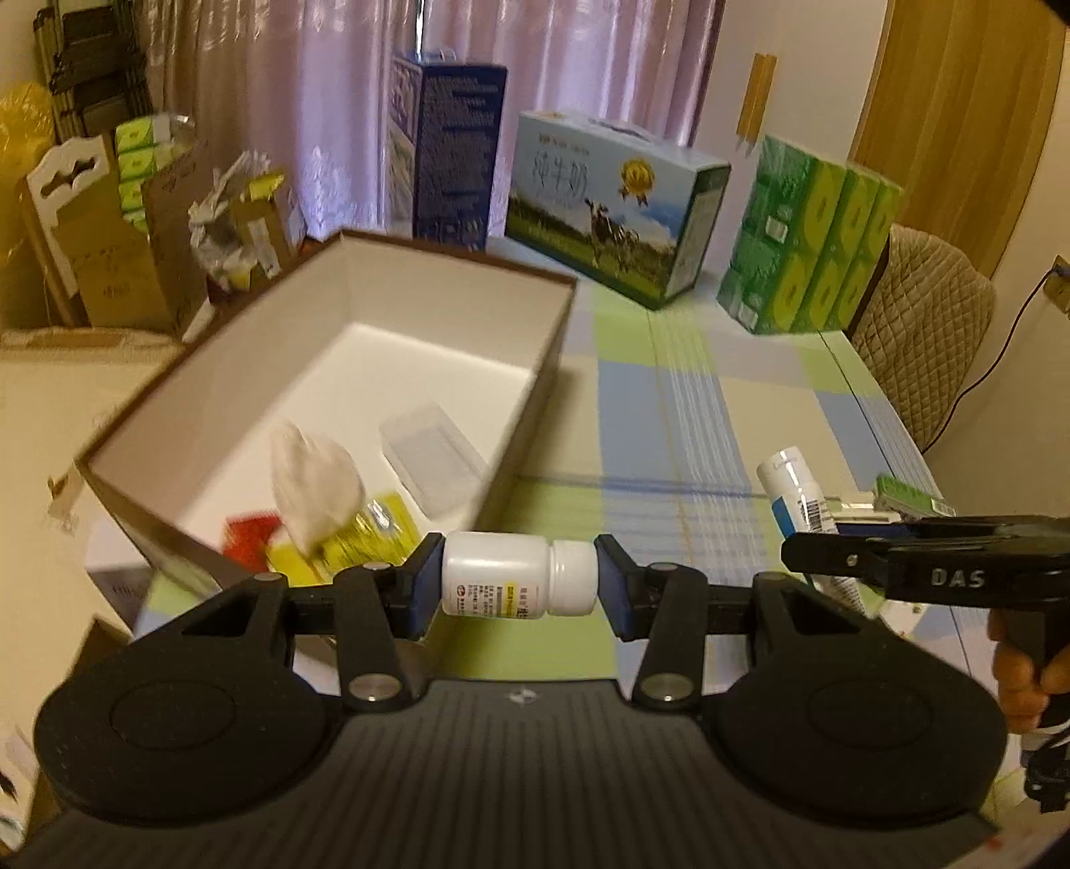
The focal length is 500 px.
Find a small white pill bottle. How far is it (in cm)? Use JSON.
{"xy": [515, 575], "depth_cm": 12.8}
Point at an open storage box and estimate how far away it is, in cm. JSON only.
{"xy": [428, 268], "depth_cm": 45.8}
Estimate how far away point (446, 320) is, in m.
0.493
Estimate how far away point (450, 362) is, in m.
0.502
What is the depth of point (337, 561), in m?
0.308
